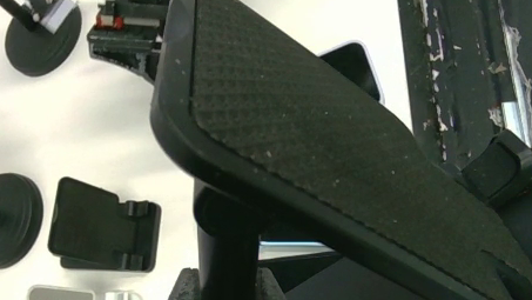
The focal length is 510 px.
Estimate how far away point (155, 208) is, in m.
0.51
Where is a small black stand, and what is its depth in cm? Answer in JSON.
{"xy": [103, 230], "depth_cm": 46.9}
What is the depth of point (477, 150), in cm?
40.4
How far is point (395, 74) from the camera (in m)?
0.45
